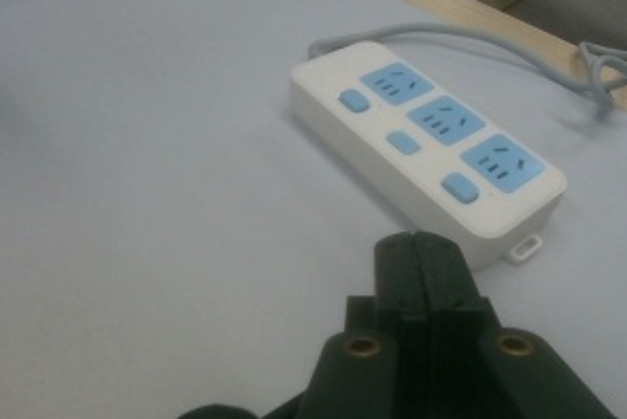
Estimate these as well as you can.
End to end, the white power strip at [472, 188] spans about 6.9 inches.
